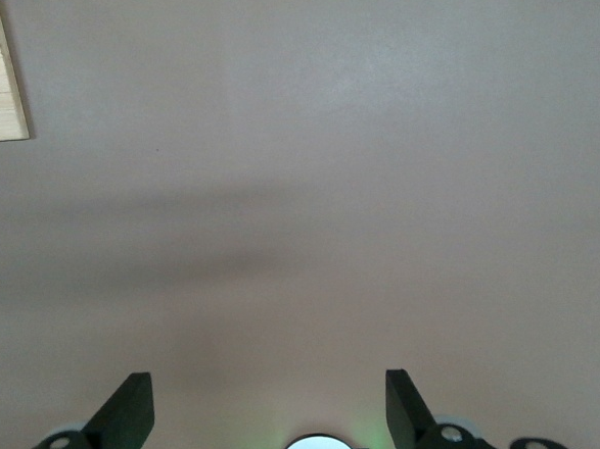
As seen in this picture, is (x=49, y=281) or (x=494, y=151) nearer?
(x=494, y=151)

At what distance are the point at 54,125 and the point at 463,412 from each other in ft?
2.67

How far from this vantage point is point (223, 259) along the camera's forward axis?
623 millimetres

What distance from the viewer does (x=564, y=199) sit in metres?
0.60

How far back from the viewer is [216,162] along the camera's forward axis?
588mm

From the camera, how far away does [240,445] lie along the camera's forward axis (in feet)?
2.33

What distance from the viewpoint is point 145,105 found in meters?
0.57

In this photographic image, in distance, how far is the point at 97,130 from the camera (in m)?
0.58

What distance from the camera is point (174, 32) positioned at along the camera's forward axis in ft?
1.79

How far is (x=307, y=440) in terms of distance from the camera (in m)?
0.69

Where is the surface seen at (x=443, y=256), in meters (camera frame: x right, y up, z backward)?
(0.224, -0.051, -0.619)

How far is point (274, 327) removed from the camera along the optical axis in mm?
650

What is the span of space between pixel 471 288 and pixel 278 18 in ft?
1.63

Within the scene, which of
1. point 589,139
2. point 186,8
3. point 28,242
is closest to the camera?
point 186,8

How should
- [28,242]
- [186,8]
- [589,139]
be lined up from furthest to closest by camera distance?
[28,242] > [589,139] > [186,8]

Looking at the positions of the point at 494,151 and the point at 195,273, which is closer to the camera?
the point at 494,151

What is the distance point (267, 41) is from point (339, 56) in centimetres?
10.2

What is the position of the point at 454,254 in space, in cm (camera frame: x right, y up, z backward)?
(24.1, -4.7, -61.8)

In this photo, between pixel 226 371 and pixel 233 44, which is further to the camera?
pixel 226 371

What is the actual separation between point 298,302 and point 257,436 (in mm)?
276

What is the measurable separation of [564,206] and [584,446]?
45.4 cm

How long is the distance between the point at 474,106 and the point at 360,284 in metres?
0.31

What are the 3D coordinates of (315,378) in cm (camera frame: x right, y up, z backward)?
(2.6, -26.5, -67.3)
